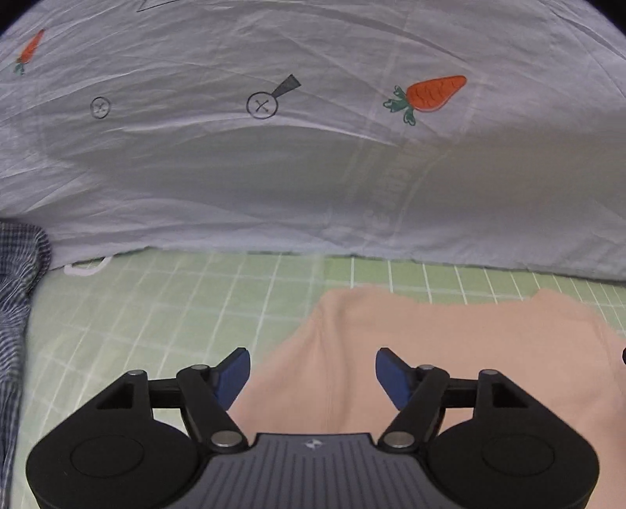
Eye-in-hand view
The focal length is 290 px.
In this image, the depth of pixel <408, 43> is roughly 16.3 centimeters.
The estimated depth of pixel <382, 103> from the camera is 20.4 centimeters.
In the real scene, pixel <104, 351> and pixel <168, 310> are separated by 7.9 centimeters, point to point.
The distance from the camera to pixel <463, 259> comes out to 29.7 centimeters.
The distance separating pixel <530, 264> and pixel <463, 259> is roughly 9.9 centimeters.
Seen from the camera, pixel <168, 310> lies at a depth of 25.9 centimeters.
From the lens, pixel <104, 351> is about 22.5 centimeters away.
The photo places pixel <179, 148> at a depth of 25.1 centimeters.
